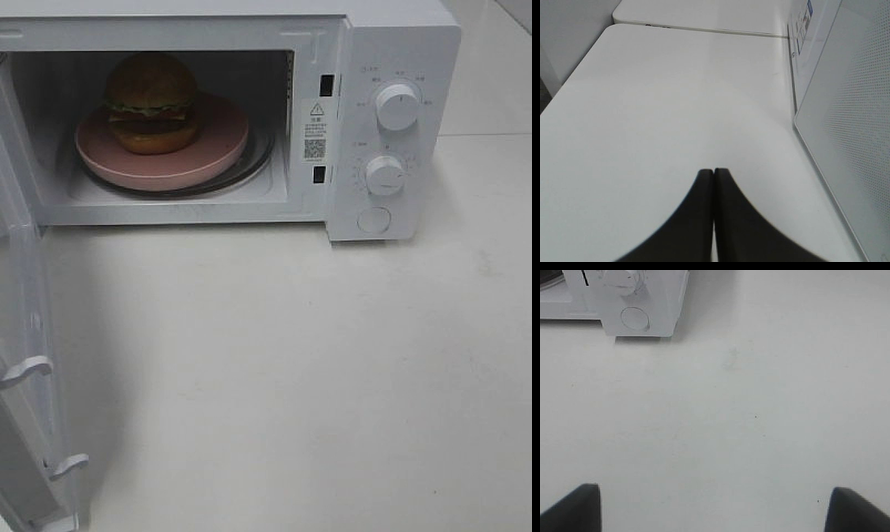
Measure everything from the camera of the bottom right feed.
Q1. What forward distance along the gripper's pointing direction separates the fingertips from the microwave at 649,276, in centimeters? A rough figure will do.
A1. 38cm

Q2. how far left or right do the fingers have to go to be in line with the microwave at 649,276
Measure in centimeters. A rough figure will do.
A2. 7cm left

